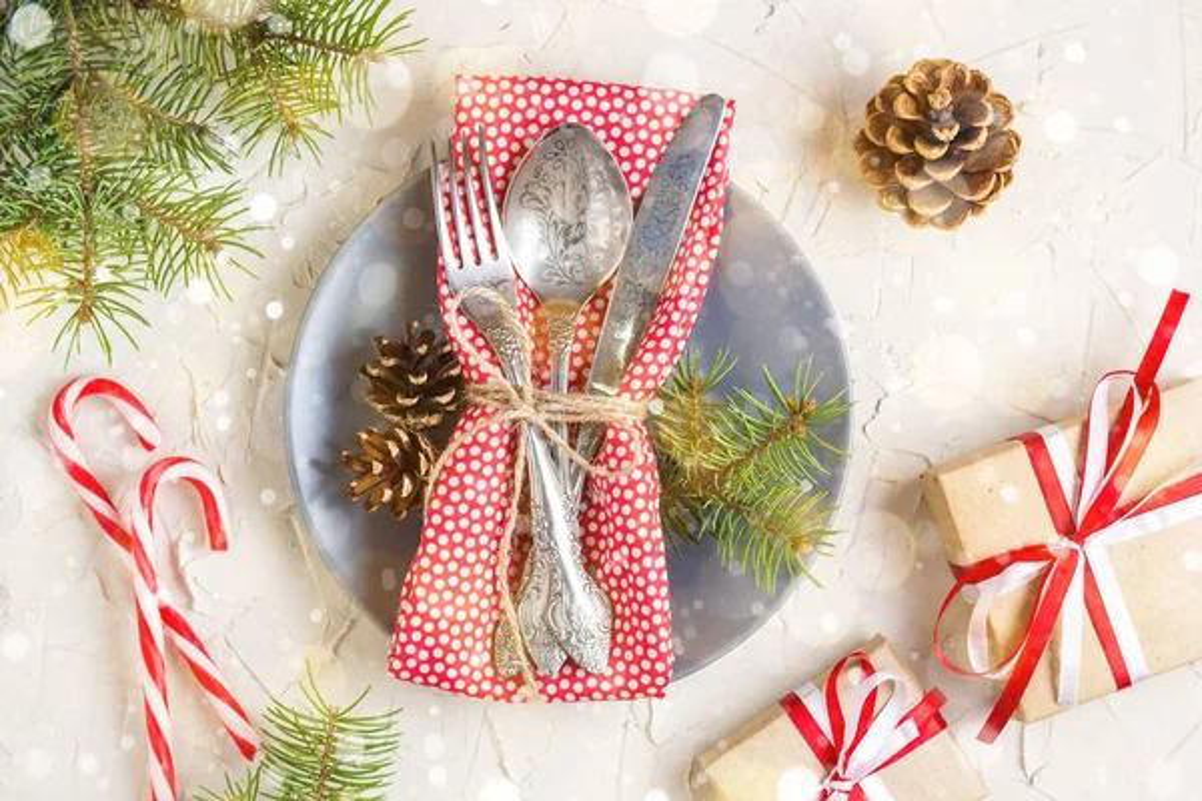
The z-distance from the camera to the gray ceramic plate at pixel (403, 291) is 641 millimetres.
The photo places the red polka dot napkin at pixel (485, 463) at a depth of 613 millimetres.
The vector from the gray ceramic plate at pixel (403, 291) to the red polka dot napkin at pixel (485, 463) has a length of 77 millimetres.
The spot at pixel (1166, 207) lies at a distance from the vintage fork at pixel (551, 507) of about 279 millimetres.
